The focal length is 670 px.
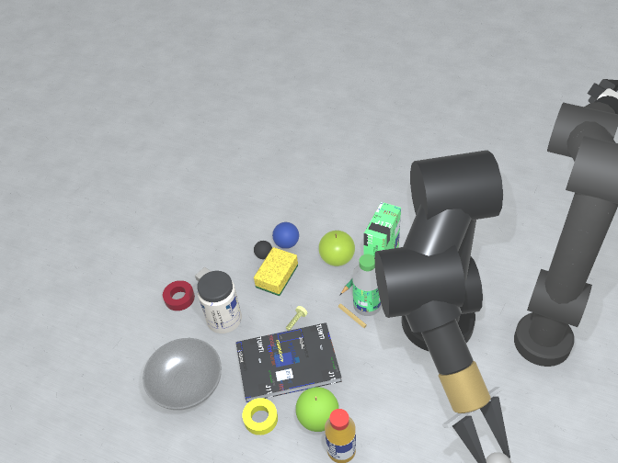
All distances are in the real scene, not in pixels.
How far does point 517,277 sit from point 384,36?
893 mm

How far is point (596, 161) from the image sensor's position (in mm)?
868

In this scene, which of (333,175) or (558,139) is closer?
(558,139)

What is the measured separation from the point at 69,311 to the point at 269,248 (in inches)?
16.97

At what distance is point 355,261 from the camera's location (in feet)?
4.563

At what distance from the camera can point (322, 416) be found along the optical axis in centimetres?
110.7

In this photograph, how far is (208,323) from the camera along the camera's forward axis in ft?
4.207

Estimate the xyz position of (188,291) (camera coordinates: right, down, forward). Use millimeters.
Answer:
(-243, 122, 1342)

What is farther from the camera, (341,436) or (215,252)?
(215,252)

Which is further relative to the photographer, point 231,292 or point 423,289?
point 231,292

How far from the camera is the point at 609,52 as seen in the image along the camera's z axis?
5.889 ft

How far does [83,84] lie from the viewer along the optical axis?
6.123ft

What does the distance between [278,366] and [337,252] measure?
26.0 cm

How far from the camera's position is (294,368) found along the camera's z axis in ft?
3.992

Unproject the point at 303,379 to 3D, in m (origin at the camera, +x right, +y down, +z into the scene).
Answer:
(-0.009, 0.267, 1.201)

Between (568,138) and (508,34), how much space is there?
1.004 metres

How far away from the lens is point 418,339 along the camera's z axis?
122.6 centimetres
